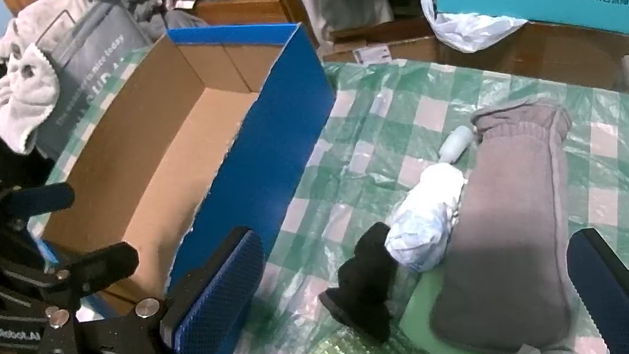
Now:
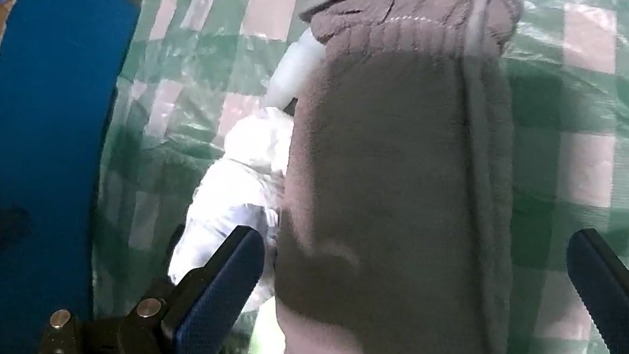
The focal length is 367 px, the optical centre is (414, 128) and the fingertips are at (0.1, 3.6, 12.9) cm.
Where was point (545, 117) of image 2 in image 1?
[580, 180]
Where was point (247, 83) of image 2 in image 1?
[419, 152]
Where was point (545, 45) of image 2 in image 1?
[581, 144]
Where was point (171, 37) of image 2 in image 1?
[358, 117]
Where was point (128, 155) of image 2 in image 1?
[325, 184]
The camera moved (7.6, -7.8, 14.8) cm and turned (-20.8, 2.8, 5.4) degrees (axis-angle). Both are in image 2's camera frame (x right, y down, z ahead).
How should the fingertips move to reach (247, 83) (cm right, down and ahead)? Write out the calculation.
Same point in image 1: (419, 152)
Lens distortion: too large to triangulate
Estimated depth ≈ 18.6 cm
Right of the camera ≈ -9.2 cm
Down from the camera ≈ -2.5 cm
From the fingertips = (right, down, depth) − fingertips = (-9.2, -2.5, 18.6) − (0.1, 3.6, 12.9) = (-9.3, -6.1, 5.7) cm
Between the fingers? no
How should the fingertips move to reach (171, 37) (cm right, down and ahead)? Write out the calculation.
Same point in image 1: (358, 117)
Lens distortion: too large to triangulate
Estimated depth ≈ 19.6 cm
Right of the camera ≈ -15.9 cm
Down from the camera ≈ -6.0 cm
From the fingertips = (right, down, depth) − fingertips = (-15.9, -6.0, 19.6) − (0.1, 3.6, 12.9) = (-16.0, -9.6, 6.7) cm
Between the fingers? no
